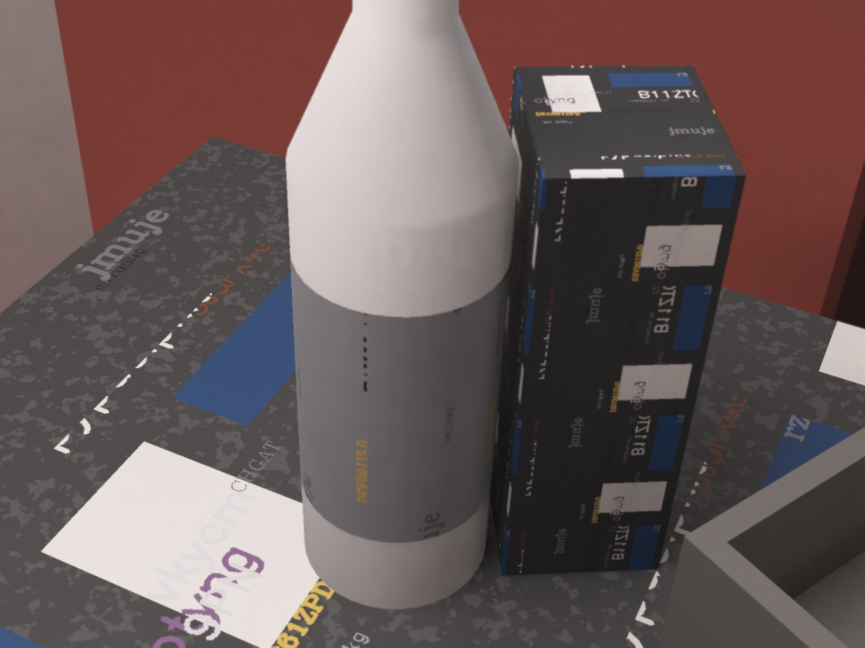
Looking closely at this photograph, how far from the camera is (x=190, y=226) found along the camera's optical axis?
0.703 meters

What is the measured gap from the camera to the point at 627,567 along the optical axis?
52.3cm

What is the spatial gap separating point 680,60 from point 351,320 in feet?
8.285

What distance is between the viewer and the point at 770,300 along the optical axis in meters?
2.159

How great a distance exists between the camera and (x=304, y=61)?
9.022 feet

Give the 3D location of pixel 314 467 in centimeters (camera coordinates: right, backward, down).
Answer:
(-4.4, -47.7, 5.4)

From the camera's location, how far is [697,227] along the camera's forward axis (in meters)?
0.415

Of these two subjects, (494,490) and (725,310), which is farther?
(725,310)

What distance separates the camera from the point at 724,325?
2.136 feet

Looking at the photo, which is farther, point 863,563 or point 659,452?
point 863,563

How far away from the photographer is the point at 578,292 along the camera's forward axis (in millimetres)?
428

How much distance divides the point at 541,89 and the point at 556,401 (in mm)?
111

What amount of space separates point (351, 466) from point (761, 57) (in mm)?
2573

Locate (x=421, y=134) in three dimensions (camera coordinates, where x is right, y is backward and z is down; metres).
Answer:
(-0.003, -0.381, -0.057)

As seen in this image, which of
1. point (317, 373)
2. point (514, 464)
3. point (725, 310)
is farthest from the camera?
point (725, 310)

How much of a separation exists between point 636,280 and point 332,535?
6.18 inches

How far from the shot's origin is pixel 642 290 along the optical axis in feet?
1.411
